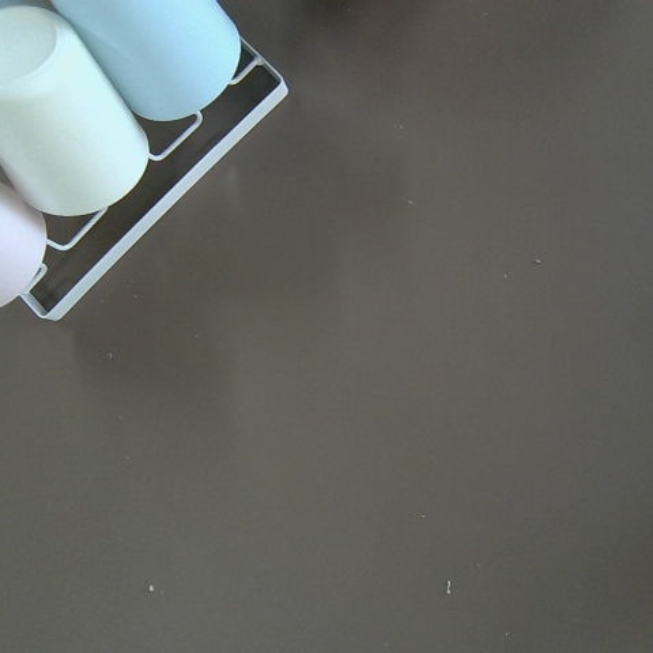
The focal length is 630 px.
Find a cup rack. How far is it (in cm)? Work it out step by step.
Position in the image: (89, 244)
Opposite edges: (20, 297), (262, 58)
Size in pixels = √((262 − 20)² + (297 − 58)²) = 340 px
Real size ≈ 22.6 cm
Distance from the camera = focal length × real size / size in pixels = 630 × 22.6 / 340 = 41.9 cm
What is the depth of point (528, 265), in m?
0.400
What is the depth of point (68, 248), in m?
0.412
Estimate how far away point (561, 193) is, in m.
0.403
